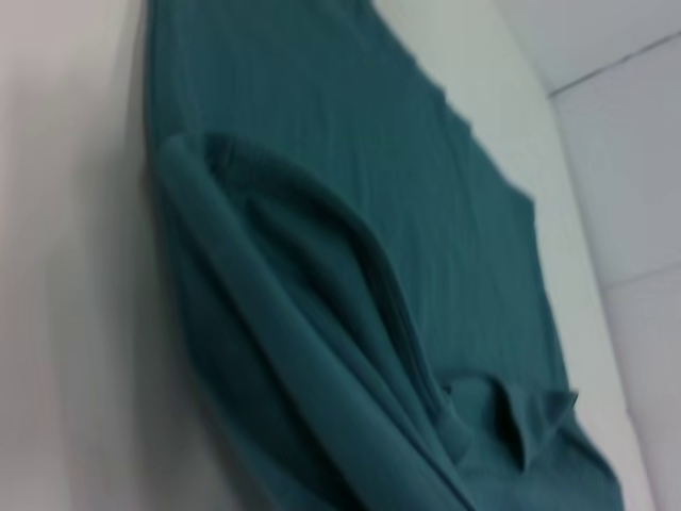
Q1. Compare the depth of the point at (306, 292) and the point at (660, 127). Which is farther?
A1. The point at (660, 127) is further.

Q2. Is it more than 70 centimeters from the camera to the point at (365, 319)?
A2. No

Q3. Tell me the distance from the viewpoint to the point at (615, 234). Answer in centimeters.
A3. 100.0 centimeters from the camera.

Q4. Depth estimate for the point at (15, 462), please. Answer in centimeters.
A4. The depth is 17.1 centimeters.

